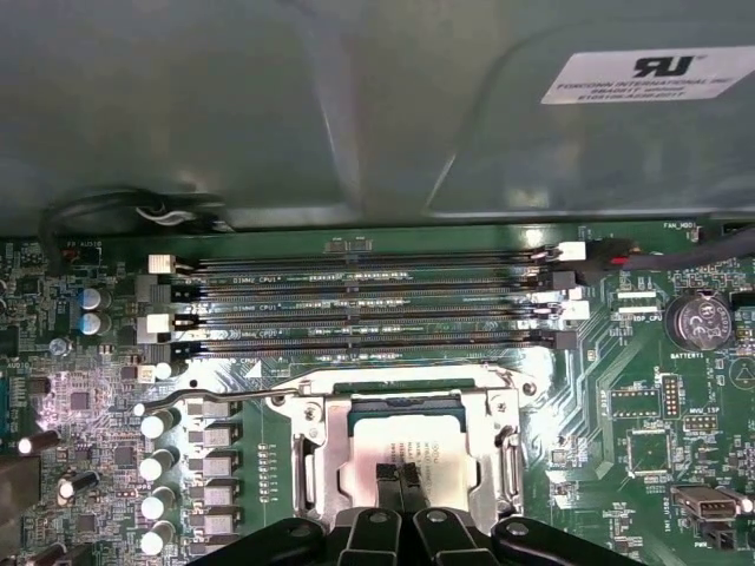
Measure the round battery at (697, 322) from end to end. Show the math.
Physical size ≈ 2.2 cm
Edge pixels: (697, 290), (697, 350)
Size in the image = 350 - 290 = 60 px
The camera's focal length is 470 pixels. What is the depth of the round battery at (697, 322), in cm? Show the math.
Distance from the camera = focal length * physical size / size in the image = 470 * 2.2 / 60 = 17.2 cm
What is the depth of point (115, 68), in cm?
7.0
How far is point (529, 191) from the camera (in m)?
0.143
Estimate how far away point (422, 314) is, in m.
0.175
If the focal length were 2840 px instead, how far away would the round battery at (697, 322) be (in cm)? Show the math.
Distance from the camera = focal length * physical size / size in the image = 2840 * 2.2 / 60 = 104.1 cm
